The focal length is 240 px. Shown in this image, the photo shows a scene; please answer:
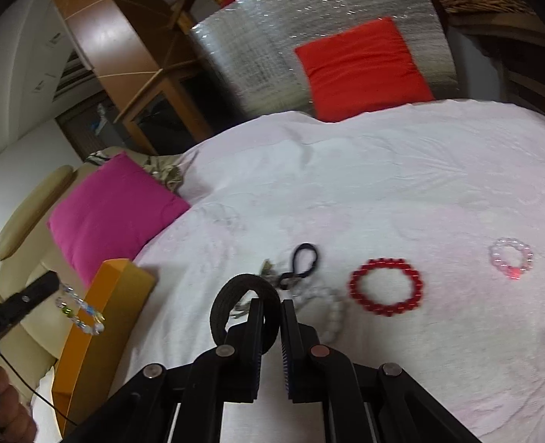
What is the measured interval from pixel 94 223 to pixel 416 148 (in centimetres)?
73.6

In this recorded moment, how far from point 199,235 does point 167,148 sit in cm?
83.2

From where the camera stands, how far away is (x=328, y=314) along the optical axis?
0.19m

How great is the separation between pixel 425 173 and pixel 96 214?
724mm

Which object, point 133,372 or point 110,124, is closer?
point 133,372

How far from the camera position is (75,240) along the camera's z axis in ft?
1.54

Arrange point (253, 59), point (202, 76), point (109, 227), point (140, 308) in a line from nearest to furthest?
point (140, 308)
point (109, 227)
point (253, 59)
point (202, 76)

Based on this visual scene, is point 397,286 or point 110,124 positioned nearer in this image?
point 397,286

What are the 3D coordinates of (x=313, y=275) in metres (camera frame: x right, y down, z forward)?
(0.041, 0.053, 0.228)

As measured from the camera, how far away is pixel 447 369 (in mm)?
101

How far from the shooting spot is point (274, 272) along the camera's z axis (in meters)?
0.26

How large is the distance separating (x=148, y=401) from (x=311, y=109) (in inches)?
42.46

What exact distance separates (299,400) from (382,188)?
0.27m

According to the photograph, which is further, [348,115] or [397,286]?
[348,115]

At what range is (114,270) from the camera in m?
0.45

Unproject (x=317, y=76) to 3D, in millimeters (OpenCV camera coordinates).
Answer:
(160, -521, 714)

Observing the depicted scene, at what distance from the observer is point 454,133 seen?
29.3 cm

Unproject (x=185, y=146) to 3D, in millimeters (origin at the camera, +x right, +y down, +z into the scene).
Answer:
(-406, -360, 1018)

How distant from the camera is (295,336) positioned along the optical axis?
87 millimetres

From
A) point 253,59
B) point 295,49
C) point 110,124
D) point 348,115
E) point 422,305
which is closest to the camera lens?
point 422,305

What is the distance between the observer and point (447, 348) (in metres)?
0.11

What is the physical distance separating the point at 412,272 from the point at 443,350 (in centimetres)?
7.2

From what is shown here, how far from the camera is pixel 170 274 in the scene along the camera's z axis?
0.37m
